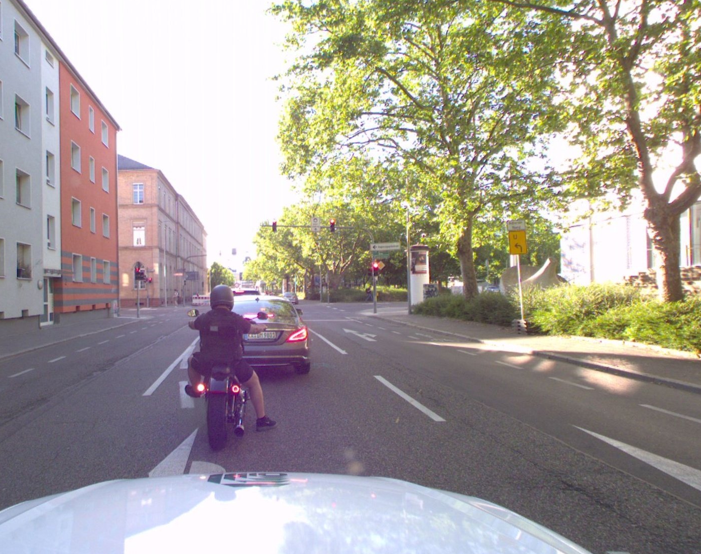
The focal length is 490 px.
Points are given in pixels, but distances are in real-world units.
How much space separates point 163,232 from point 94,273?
25089mm

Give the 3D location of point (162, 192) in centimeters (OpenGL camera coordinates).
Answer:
(-1991, 884, -4837)

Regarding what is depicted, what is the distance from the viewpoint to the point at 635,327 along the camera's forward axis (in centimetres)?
1287

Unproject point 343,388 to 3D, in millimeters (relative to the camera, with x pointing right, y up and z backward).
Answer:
(-185, -1697, -7701)

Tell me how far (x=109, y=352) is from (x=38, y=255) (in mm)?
8734

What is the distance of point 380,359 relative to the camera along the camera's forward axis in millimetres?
10885

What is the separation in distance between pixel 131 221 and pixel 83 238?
24033mm

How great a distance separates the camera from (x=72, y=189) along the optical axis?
2133cm

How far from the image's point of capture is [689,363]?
10533 mm

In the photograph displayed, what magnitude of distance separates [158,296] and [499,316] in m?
36.0

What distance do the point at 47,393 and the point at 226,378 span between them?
404cm

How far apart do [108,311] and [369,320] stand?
51.5 ft

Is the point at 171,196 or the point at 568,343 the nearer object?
the point at 568,343

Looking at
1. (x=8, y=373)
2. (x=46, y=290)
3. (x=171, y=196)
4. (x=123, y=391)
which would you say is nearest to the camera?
(x=123, y=391)

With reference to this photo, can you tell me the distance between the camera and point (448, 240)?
2274cm

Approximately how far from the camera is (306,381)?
806 centimetres

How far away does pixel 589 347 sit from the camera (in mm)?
12727

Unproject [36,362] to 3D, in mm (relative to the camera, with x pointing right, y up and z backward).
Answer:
(-7296, -1959, -9999)

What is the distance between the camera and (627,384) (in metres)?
8.97

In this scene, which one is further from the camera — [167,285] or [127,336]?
[167,285]

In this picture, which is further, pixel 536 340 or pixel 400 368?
pixel 536 340

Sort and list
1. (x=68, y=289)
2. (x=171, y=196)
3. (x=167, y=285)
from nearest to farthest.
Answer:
(x=68, y=289) < (x=167, y=285) < (x=171, y=196)

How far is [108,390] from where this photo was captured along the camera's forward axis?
706 cm
